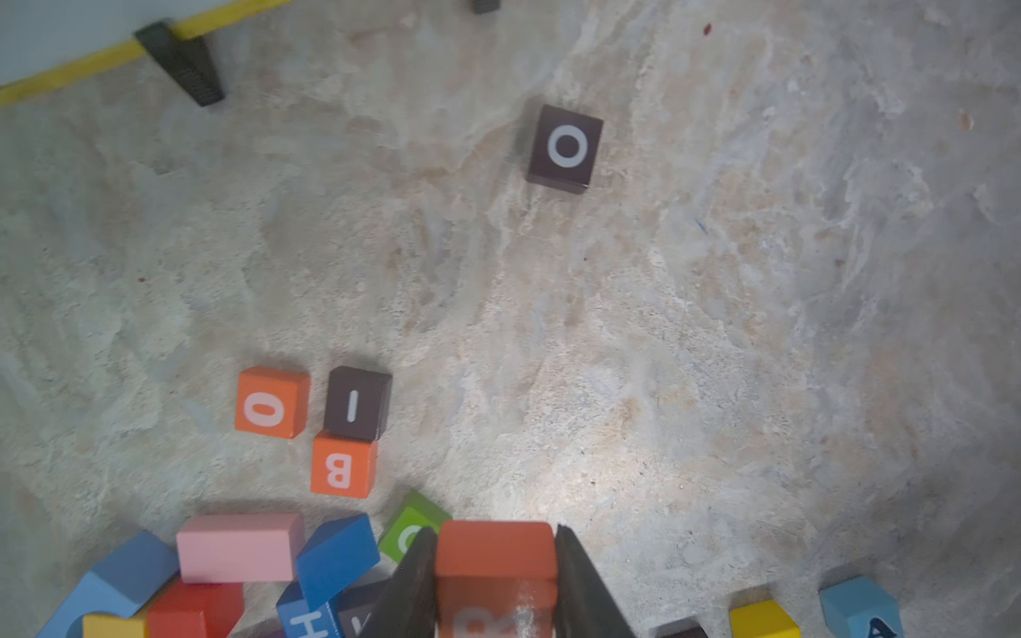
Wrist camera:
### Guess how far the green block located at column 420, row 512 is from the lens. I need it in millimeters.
It's about 189 mm away.

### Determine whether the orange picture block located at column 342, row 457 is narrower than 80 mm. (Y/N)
Y.

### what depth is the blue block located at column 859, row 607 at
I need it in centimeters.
Looks like 20.7 cm.

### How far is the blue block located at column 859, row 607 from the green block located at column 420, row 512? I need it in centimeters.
roughly 26.0 cm

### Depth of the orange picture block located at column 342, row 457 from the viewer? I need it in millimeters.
181 mm or so.

